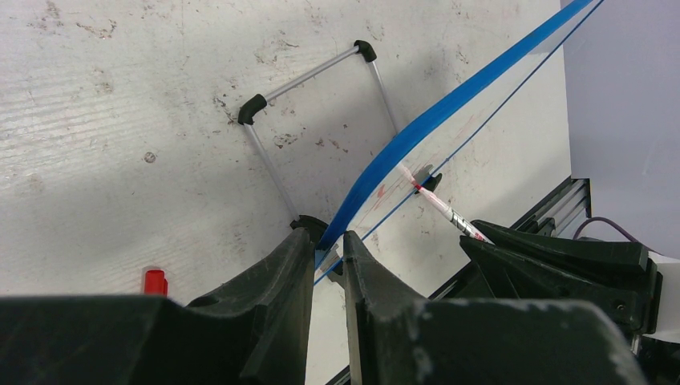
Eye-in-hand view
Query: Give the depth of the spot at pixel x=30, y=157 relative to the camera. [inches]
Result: 7.2 in
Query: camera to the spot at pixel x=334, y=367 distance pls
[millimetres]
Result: 329 mm
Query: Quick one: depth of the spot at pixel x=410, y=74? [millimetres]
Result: 375 mm
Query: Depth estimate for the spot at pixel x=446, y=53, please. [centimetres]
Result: 41.5 cm
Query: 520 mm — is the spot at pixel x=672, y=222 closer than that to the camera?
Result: No
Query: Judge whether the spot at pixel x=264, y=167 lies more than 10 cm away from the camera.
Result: Yes
